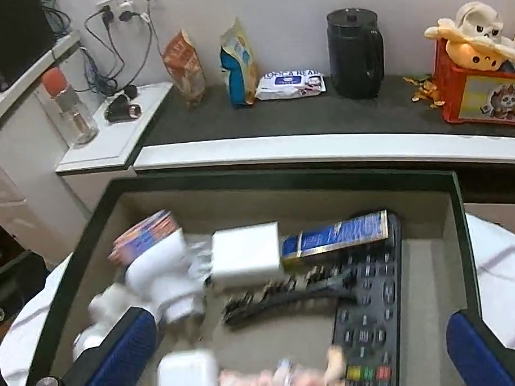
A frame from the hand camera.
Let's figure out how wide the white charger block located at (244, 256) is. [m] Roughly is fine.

Something like 0.05 m.

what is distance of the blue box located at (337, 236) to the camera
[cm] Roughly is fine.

Its depth is about 24 cm.

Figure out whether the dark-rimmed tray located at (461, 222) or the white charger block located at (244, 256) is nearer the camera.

I'd say the dark-rimmed tray.

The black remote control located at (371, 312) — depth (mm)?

The depth is 214 mm.

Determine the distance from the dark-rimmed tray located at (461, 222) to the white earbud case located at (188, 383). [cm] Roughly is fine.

The distance is about 20 cm.

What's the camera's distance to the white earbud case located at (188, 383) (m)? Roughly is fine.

Maybe 0.19 m.

